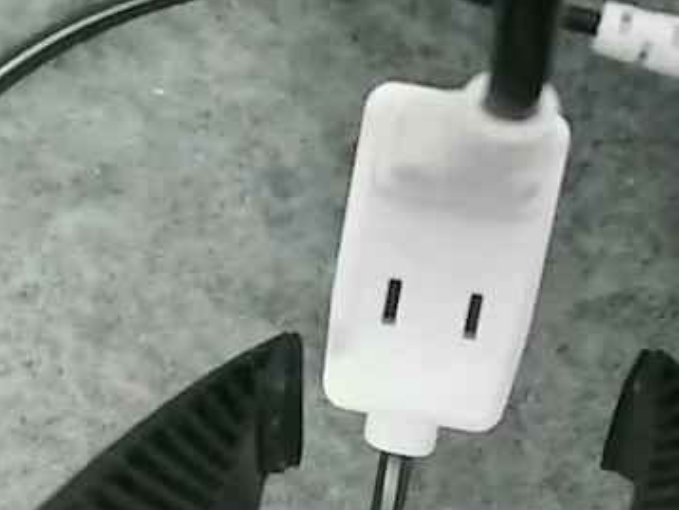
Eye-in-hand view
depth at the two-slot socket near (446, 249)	12 cm
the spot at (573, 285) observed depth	14 cm
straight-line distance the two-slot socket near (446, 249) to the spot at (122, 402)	7 cm
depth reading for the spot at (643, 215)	14 cm
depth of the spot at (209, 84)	14 cm
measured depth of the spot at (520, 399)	15 cm
